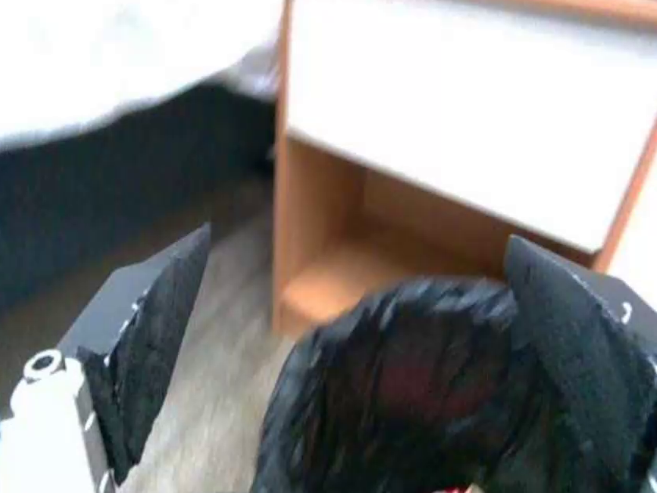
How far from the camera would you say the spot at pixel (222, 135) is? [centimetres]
The camera is 55.1 cm from the spot at pixel (222, 135).
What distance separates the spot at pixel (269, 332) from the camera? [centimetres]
Around 62.8 cm.
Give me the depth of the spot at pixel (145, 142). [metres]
Depth: 0.432 m.
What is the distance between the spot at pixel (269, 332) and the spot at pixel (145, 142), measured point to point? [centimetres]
Just about 30.0 cm.
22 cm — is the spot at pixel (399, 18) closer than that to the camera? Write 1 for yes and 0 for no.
0
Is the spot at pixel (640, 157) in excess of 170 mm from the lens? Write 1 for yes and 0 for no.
1
